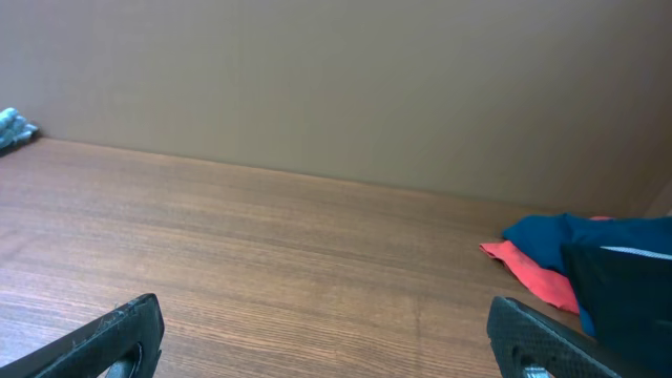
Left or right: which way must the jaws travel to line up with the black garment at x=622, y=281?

right

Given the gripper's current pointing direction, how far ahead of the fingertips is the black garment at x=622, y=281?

approximately 8.3 in

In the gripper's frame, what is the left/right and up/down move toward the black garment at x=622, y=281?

right: 11.8 in, then down: 6.4 in

